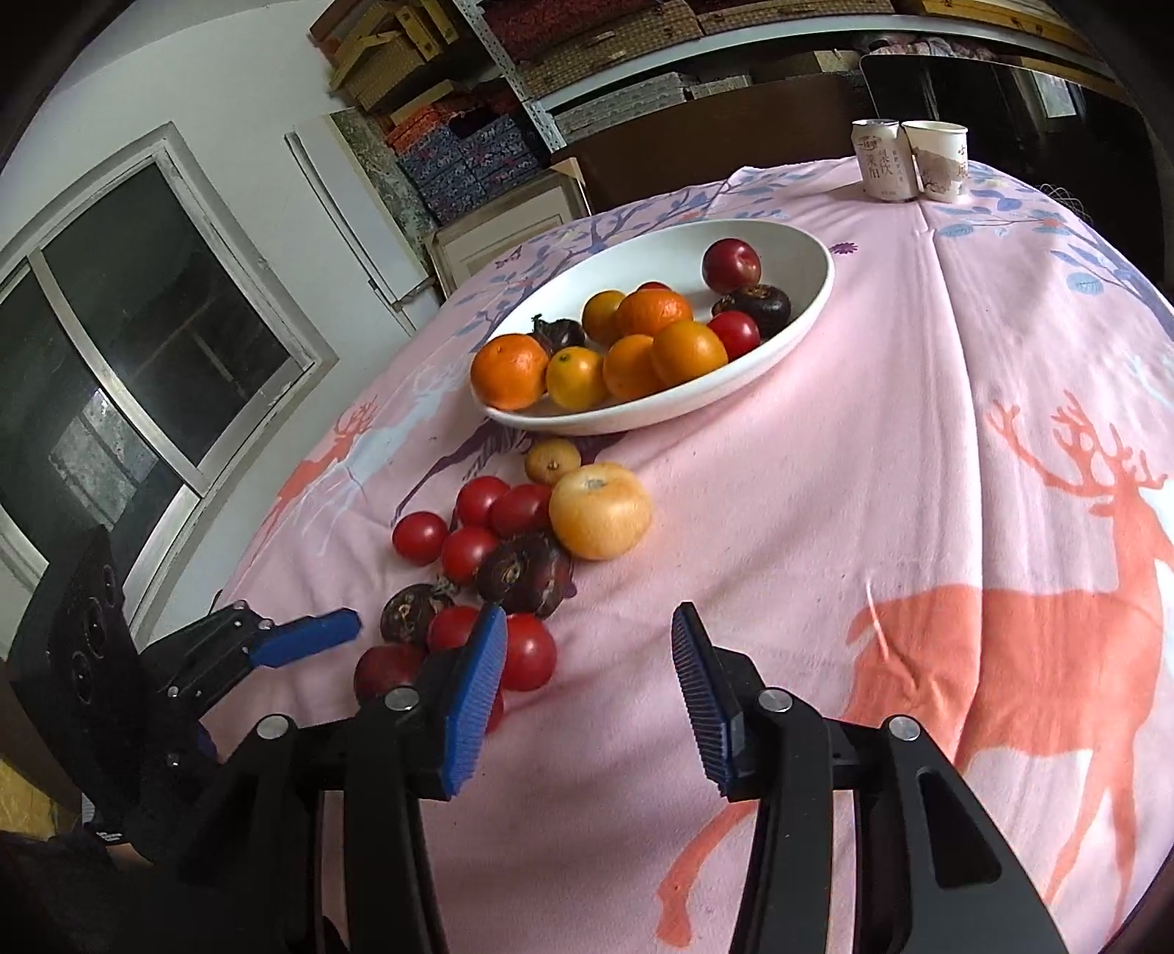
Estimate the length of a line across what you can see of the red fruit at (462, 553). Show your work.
Physical size ≈ 2.8 cm
Edge pixels: (447, 576), (481, 527)
Size in pixels = √((481 − 447)² + (576 − 527)²) = 60 px
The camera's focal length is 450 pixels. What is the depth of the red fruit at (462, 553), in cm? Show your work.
Distance from the camera = focal length × physical size / size in pixels = 450 × 2.8 / 60 = 21.0 cm
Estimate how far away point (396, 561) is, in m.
0.263
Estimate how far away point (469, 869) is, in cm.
11.5
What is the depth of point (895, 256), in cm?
24.6
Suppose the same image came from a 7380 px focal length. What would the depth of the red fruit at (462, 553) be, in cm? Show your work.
Distance from the camera = focal length × physical size / size in pixels = 7380 × 2.8 / 60 = 344.4 cm
